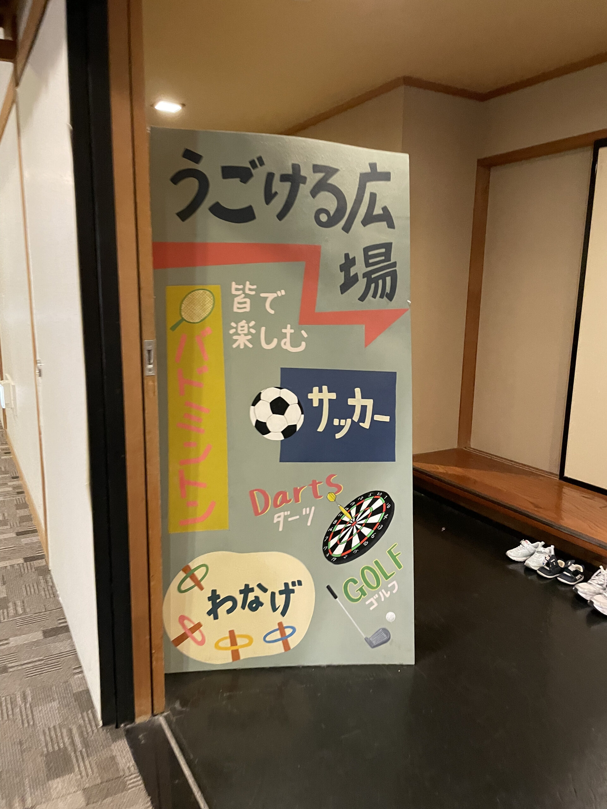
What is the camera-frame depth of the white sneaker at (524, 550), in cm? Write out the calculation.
Edge pixels: (515, 561), (542, 541)
Real size across the view ~ 17.2 cm
Apparent size = sqrt((542 - 515)**2 + (561 - 541)**2) = 34 px
Focal length ~ 610 px
Distance = focal length * real size / apparent size = 610 * 17.2 / 34 = 308.6 cm
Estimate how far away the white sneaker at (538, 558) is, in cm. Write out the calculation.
Edge pixels: (551, 546), (530, 568)
Real size across the view ~ 15.5 cm
Apparent size = sqrt((551 - 530)**2 + (568 - 546)**2) = 30 px
Distance = focal length * real size / apparent size = 610 * 15.5 / 30 = 315.2 cm
